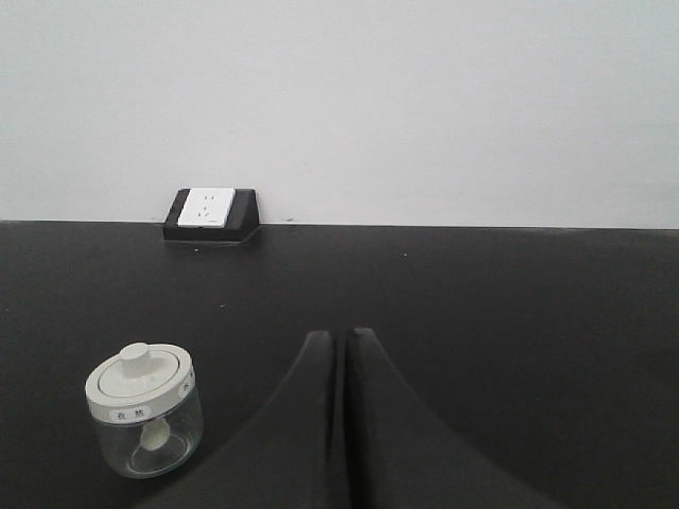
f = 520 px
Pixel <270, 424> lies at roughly 8.1 cm from the camera.
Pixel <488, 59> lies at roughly 79.6 cm from the camera.
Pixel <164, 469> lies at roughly 41.1 cm from the camera.
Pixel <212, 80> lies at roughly 88.6 cm from the camera.
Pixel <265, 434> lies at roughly 7.8 cm from the camera.
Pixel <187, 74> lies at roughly 88.9 cm from the camera.
